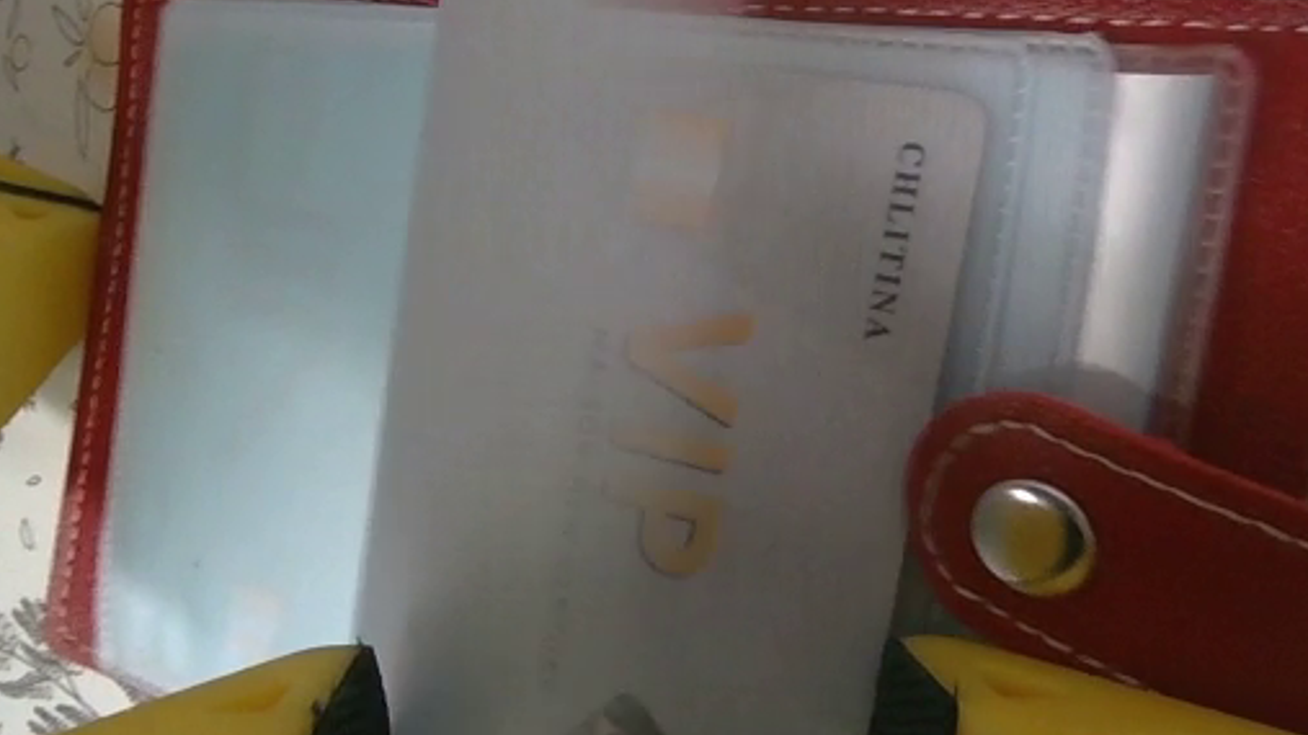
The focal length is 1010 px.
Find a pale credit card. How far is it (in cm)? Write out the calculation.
Location: (679, 284)
Edge pixels: (384, 442), (900, 516)
Span in pixels = sqrt((900 - 384)**2 + (516 - 442)**2) = 521 px
Actual span ~ 5.4 cm
Depth = focal length * actual span / span in pixels = 1010 * 5.4 / 521 = 10.5 cm
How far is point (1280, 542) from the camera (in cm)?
7.4
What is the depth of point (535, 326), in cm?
10.2
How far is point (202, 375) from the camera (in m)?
0.13
